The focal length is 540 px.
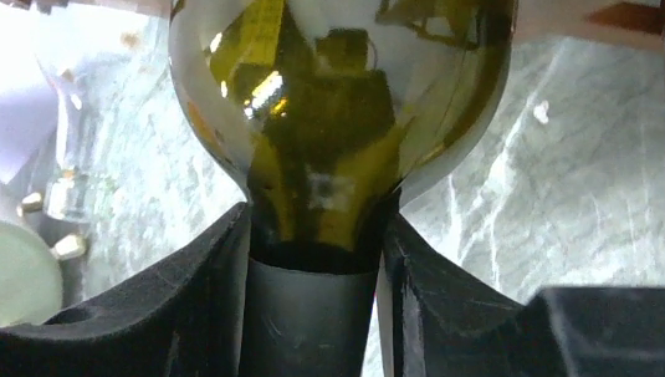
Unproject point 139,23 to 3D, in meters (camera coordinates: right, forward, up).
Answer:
(-0.086, 0.236, 0.074)

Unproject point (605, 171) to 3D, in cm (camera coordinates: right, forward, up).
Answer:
(11.2, 21.9, 0.7)

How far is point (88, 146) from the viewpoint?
246 millimetres

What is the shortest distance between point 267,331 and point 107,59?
0.568ft

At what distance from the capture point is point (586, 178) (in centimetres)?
22.4

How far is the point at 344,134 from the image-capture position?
0.104 metres

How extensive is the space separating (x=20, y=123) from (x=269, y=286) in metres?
0.639

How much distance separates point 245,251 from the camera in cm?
13.2

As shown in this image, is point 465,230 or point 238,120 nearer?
point 238,120

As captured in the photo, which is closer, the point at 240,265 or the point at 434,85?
the point at 434,85

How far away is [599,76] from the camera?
0.222m

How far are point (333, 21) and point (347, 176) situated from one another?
31 millimetres

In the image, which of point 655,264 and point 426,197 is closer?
point 655,264

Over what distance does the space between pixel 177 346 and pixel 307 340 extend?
1.57 inches

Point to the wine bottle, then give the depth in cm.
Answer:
(348,45), 9.7 cm

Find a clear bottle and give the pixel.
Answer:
(65, 151)

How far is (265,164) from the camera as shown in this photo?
11.0 centimetres

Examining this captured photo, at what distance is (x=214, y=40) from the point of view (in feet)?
0.334

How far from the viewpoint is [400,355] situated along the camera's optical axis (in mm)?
101
